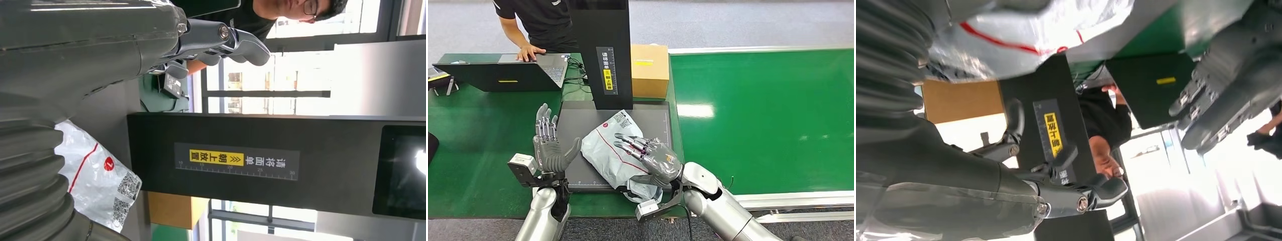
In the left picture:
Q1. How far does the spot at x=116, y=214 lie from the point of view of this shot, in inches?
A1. 11.8

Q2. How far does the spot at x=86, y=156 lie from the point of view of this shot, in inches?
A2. 10.4

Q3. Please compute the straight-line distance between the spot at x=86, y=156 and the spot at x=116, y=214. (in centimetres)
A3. 9.8

